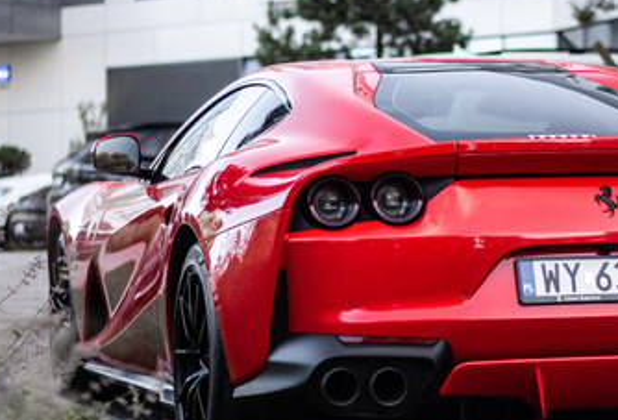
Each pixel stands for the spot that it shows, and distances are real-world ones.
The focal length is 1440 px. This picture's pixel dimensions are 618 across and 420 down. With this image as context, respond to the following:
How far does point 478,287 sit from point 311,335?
0.47 m

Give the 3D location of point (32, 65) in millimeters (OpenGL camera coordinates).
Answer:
(-6986, 3659, -37040)

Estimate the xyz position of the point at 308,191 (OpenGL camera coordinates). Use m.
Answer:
(0.00, 0.05, -3.96)

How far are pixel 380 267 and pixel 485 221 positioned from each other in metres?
0.31

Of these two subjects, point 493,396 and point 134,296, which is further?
point 134,296

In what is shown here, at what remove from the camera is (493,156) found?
392 cm

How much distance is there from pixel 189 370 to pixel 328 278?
91 cm

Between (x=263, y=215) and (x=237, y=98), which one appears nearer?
(x=263, y=215)

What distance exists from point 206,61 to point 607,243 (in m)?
30.7

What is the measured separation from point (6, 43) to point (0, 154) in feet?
15.7

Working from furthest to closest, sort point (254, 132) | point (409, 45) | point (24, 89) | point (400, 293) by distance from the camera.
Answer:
point (24, 89)
point (409, 45)
point (254, 132)
point (400, 293)

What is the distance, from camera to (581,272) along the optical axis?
393cm

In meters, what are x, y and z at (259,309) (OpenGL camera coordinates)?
(-0.13, -0.28, -3.99)

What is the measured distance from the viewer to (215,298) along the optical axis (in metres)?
4.20

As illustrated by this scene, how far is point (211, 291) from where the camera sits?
423 cm

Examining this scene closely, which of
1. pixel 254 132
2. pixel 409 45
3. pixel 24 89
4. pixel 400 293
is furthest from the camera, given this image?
pixel 24 89

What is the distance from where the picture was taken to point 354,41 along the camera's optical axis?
2377 cm

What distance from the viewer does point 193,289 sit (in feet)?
14.9

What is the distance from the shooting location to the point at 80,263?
6251 mm

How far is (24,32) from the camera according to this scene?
35998 millimetres

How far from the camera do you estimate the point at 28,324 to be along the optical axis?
362cm

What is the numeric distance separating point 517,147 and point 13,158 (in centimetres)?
3163
